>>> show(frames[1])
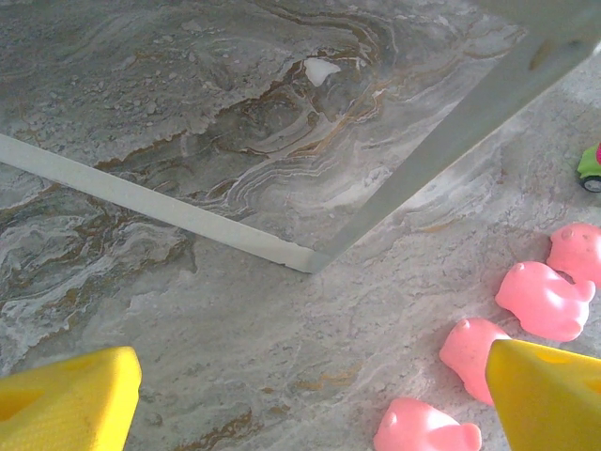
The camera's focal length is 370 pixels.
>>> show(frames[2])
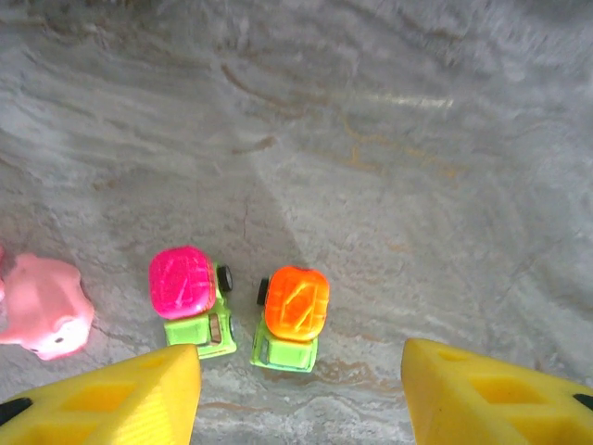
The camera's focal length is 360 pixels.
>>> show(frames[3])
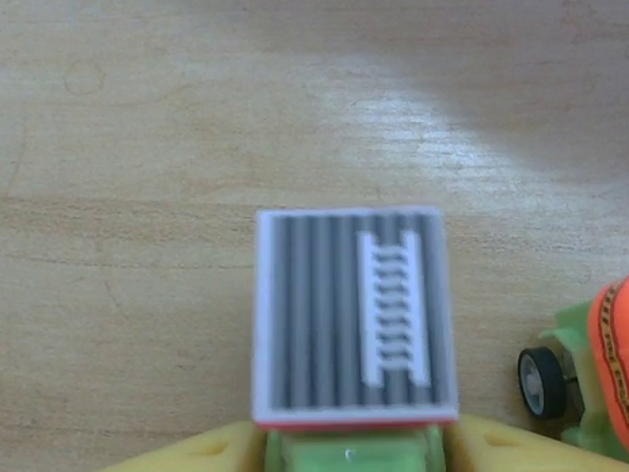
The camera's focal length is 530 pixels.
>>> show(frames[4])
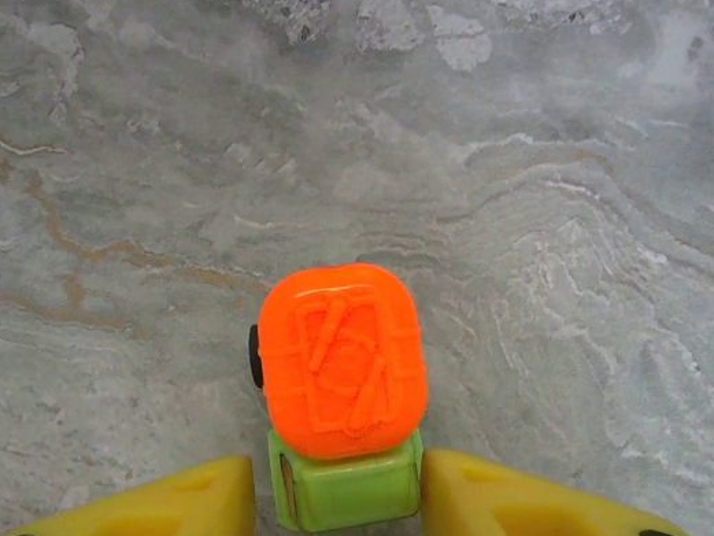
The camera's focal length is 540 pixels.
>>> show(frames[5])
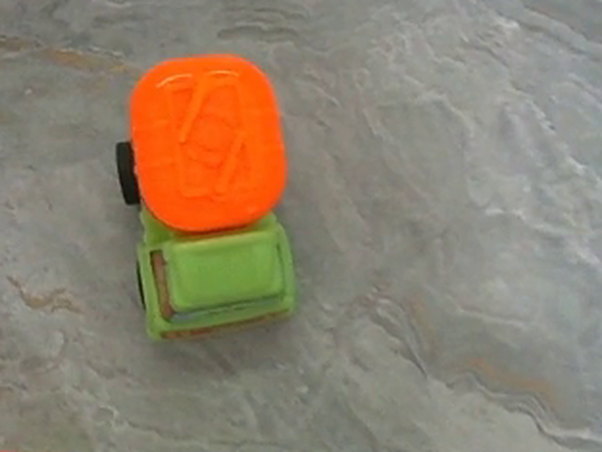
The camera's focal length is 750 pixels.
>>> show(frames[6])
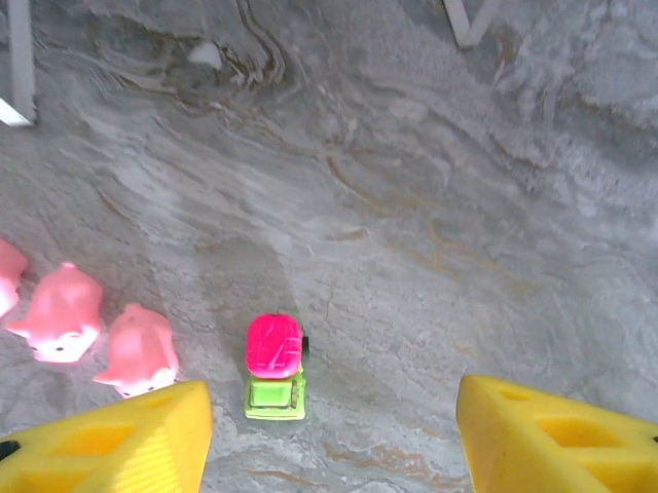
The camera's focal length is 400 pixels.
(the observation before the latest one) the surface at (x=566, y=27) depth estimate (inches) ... 6.5
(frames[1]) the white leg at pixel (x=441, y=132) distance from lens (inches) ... 2.6
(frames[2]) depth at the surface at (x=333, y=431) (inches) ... 6.7
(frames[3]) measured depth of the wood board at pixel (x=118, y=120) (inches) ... 4.9
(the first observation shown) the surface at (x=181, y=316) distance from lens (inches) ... 6.4
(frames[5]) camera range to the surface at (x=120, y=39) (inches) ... 6.3
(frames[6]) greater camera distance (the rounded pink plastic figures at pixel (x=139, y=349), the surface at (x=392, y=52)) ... surface at (x=392, y=52)
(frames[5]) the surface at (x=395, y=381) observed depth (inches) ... 6.2
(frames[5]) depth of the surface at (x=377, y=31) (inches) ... 6.4
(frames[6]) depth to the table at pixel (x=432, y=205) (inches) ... 9.4
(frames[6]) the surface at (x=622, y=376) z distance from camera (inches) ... 8.7
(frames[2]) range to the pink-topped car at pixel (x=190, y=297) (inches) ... 5.7
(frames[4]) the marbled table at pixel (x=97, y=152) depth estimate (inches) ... 4.6
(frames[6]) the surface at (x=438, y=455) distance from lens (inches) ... 8.1
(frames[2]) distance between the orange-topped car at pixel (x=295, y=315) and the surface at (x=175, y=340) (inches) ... 2.0
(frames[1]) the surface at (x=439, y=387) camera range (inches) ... 7.0
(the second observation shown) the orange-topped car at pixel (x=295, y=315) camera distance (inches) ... 5.7
